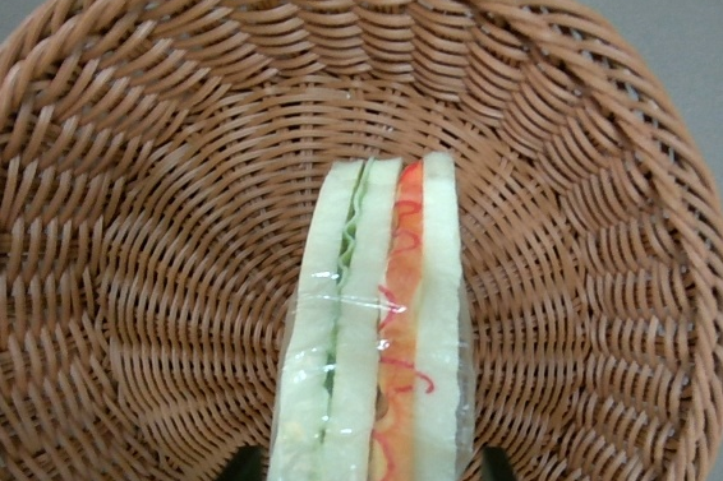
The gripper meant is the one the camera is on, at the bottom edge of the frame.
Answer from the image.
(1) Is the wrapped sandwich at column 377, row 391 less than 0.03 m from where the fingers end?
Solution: no
